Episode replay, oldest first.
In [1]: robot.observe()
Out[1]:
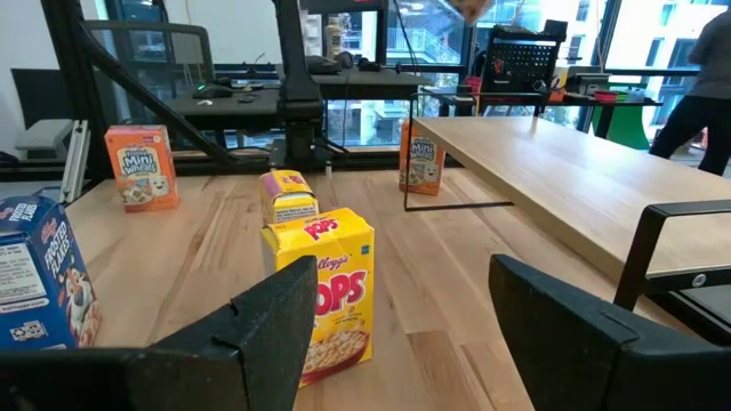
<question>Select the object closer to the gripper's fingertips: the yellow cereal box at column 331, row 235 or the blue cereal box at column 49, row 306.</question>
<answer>yellow cereal box</answer>
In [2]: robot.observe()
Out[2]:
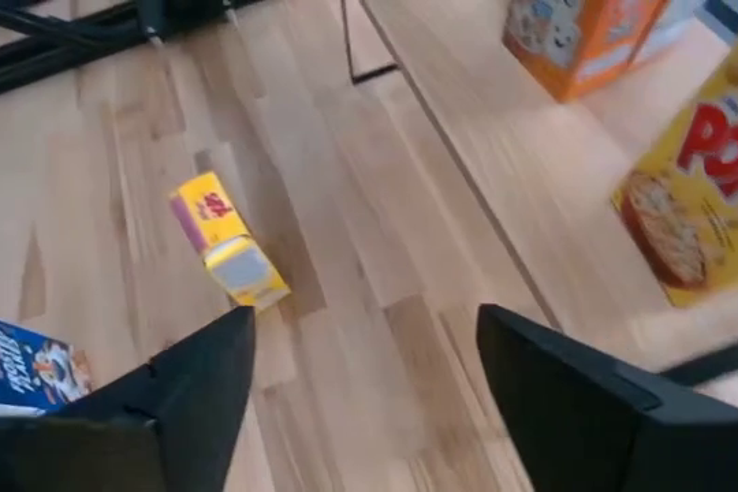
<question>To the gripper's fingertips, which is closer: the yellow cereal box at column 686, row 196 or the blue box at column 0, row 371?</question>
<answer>yellow cereal box</answer>
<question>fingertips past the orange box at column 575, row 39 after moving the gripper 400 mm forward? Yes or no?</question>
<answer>yes</answer>
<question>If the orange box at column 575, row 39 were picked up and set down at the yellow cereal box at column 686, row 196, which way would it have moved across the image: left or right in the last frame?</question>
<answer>right</answer>
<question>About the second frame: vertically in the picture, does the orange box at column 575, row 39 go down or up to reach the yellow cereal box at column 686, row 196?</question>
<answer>down</answer>
